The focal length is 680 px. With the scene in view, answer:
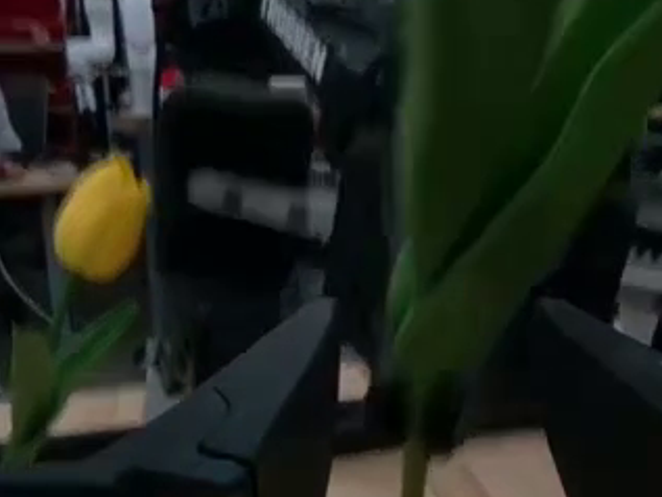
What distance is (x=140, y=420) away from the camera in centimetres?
68.8

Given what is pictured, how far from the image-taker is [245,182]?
0.20m

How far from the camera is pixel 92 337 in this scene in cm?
32.4

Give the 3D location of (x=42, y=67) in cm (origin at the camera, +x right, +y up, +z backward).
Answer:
(-139.5, 88.3, -336.4)

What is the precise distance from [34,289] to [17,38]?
1302 mm

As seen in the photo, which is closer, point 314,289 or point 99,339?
point 314,289

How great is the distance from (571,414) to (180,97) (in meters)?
0.14

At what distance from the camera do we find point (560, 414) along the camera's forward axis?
9.2 centimetres

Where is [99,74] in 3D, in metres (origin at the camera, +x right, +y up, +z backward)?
(-0.813, 0.618, -2.427)

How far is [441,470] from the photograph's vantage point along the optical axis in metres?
0.62

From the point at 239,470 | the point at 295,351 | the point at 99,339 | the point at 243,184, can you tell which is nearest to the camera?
the point at 239,470

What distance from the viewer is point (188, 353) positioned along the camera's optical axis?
61.0 cm

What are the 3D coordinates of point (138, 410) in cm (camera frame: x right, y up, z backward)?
(-19.4, -16.4, -71.5)

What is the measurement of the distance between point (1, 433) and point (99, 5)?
6.413 feet

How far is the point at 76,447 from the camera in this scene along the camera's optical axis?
643 millimetres

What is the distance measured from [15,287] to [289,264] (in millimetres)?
3038

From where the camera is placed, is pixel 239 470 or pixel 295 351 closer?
pixel 239 470

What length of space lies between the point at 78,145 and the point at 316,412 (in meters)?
3.19

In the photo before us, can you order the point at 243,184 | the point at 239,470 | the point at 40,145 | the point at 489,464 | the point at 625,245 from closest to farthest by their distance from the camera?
the point at 239,470 < the point at 625,245 < the point at 243,184 < the point at 489,464 < the point at 40,145

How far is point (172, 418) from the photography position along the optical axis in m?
0.07

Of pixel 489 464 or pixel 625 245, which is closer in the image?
pixel 625 245

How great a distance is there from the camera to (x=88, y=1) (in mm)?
2308

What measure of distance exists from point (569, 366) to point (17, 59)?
12.193 feet
